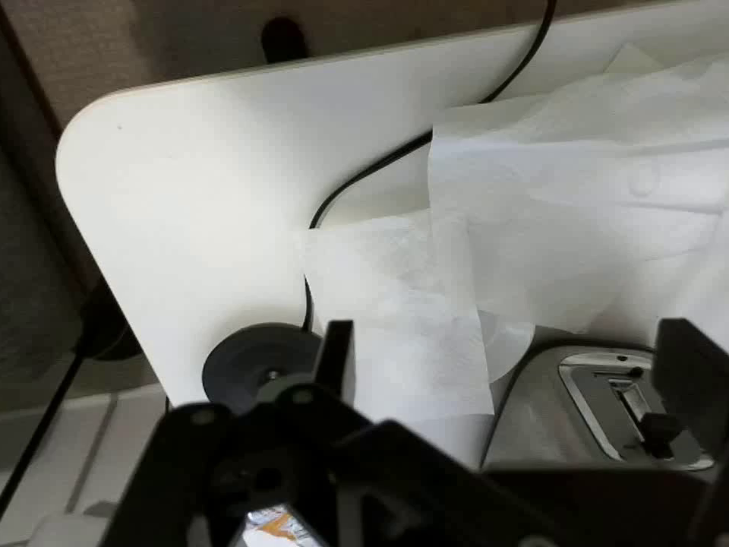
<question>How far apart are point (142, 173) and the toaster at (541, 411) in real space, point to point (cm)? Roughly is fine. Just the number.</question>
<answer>43</answer>
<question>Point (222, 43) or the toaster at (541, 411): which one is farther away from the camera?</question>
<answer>point (222, 43)</answer>
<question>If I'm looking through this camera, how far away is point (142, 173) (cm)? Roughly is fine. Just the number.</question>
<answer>47</answer>
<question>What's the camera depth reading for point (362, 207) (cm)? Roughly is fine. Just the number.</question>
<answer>49</answer>
